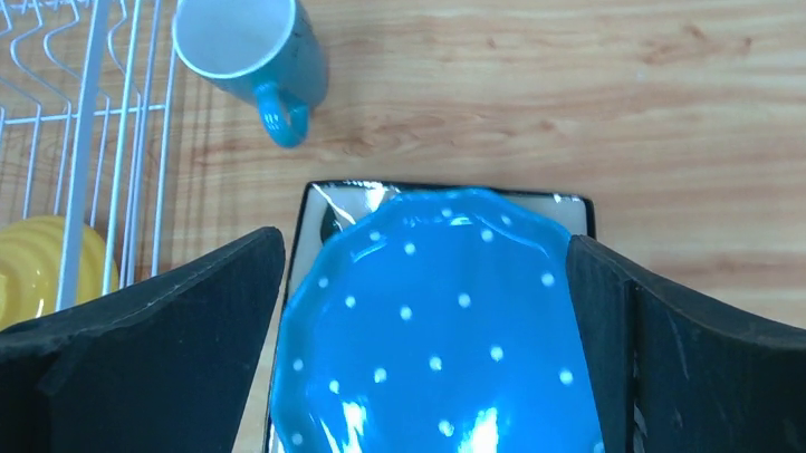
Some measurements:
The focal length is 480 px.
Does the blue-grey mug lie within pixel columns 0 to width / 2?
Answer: Yes
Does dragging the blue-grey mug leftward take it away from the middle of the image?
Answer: Yes
